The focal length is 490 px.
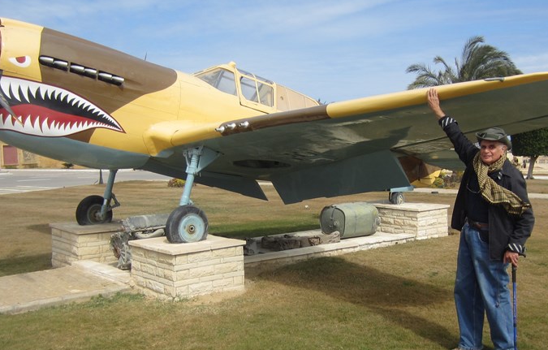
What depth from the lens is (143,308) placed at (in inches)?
253

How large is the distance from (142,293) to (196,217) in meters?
1.30

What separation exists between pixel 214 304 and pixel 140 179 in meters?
35.1

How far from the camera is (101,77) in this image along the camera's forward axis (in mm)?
6999

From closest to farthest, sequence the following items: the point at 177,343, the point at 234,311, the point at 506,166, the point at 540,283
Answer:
the point at 506,166 < the point at 177,343 < the point at 234,311 < the point at 540,283

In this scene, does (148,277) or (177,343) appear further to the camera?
(148,277)

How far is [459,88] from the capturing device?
14.0 ft

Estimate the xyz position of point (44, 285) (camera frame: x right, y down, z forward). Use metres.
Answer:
(-3.35, 1.60, 7.34)

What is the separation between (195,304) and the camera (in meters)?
6.52

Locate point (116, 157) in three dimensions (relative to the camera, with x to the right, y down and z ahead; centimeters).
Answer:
(-237, -27, 747)

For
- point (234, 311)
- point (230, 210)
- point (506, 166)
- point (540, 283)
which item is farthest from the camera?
point (230, 210)

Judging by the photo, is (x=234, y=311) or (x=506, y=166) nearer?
(x=506, y=166)

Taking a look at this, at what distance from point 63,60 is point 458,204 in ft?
17.6

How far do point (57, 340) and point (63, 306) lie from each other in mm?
1289

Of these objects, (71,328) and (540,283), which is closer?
(71,328)

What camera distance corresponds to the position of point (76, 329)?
5.68 metres

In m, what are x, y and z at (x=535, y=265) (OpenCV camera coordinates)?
(4.61, 1.58, 8.65)

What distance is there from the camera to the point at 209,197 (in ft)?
81.5

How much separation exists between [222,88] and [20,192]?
24.1 m

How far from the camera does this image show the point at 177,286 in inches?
261

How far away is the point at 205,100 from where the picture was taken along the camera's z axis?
807 cm

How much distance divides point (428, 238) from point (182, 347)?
7.99 meters

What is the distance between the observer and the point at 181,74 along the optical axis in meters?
8.08
